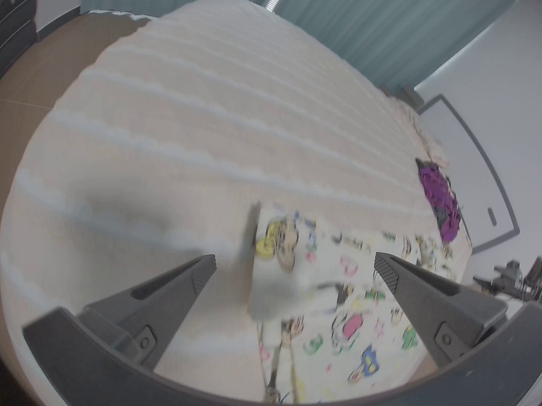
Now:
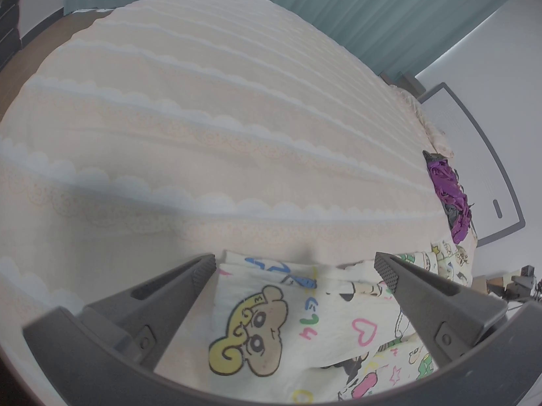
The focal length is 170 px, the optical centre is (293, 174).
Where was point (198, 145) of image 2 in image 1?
[239, 136]
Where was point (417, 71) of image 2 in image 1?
[416, 83]
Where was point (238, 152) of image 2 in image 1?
[265, 143]
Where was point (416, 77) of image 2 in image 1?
[415, 88]
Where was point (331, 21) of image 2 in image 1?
[335, 35]
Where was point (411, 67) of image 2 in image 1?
[410, 79]
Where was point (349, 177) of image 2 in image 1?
[341, 169]
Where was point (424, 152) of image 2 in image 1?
[416, 159]
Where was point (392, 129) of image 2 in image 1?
[385, 137]
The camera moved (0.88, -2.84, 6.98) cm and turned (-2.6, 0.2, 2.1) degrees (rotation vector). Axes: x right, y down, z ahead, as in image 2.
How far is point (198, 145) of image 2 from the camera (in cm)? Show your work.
In image 1: (239, 136)
Lens distortion: too large to triangulate
Estimated depth ≈ 12.3 cm
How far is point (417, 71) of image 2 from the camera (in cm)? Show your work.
In image 1: (416, 83)
Lens distortion: too large to triangulate
Estimated depth ≈ 148.3 cm
